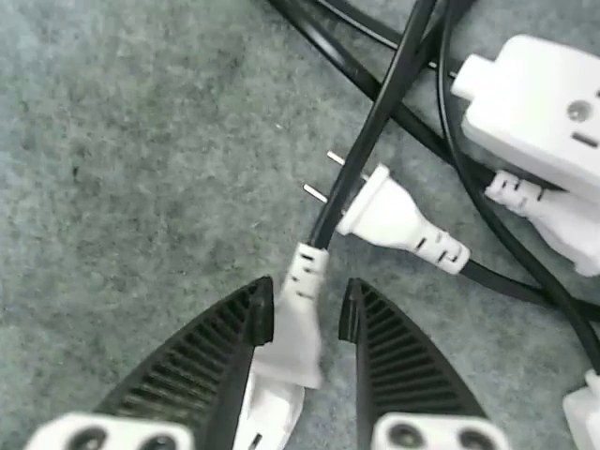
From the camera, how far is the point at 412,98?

about 136 mm

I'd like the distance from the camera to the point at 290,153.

about 140 mm

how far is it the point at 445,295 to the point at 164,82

about 117 mm

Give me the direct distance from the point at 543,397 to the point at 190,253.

about 129 mm

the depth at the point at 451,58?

about 132 mm

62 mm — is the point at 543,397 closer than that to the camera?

no

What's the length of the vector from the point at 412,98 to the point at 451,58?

about 16 mm

